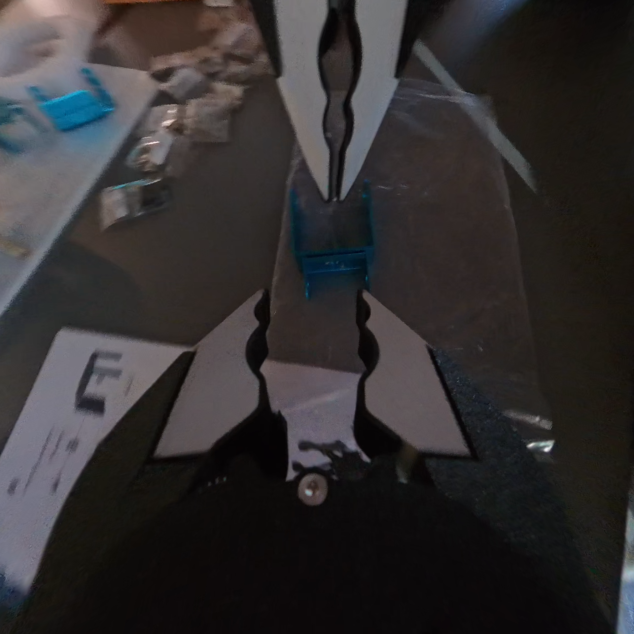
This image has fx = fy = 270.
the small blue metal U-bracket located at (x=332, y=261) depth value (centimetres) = 18
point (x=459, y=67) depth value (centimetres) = 25
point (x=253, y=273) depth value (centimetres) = 20
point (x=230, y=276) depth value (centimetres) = 21
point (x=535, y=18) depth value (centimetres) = 27
